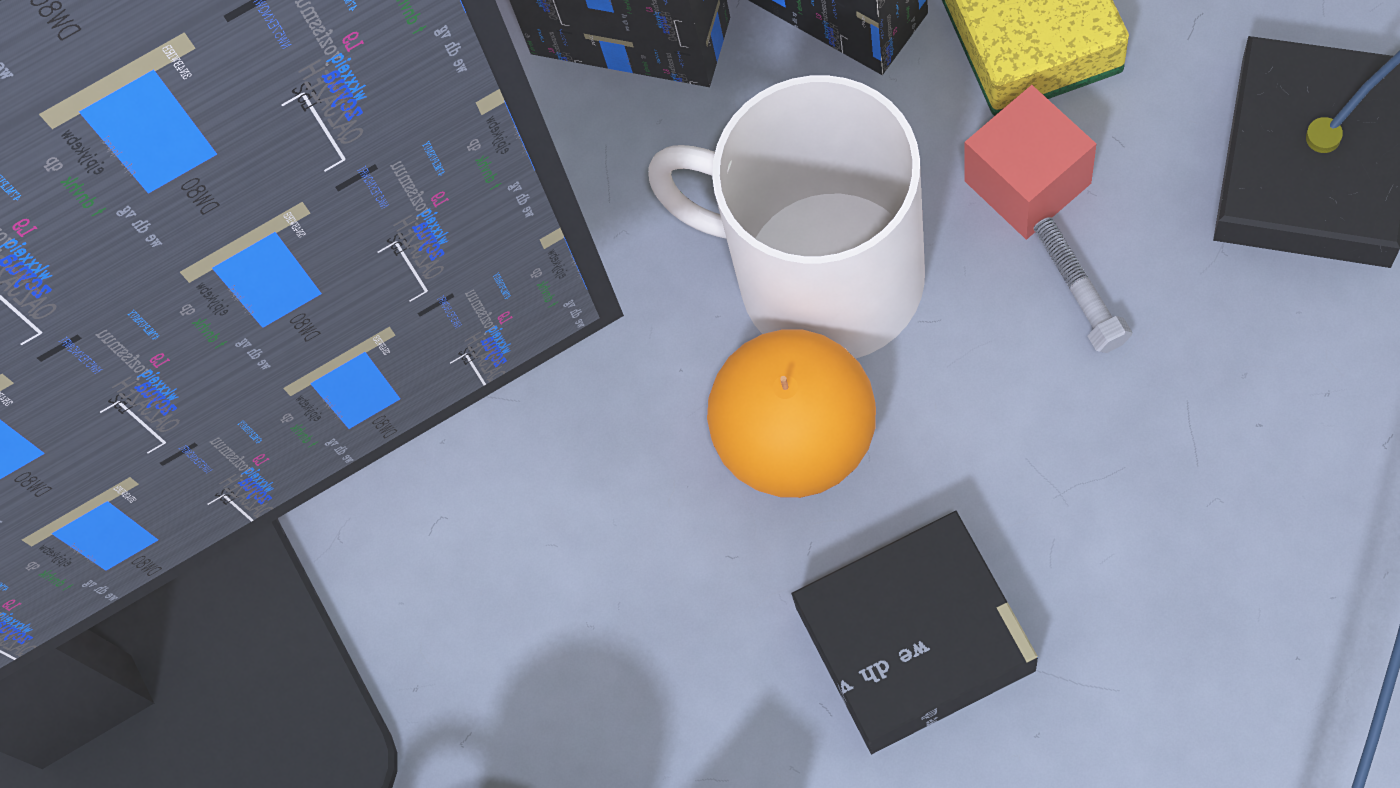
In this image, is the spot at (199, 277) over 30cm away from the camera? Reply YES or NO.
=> YES.
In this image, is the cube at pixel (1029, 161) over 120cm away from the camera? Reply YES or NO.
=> NO.
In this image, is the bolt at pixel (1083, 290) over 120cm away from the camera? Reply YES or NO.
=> NO.
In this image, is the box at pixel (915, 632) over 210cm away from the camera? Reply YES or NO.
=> NO.
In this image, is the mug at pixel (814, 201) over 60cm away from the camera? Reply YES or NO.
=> YES.
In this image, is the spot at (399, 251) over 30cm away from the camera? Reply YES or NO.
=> YES.
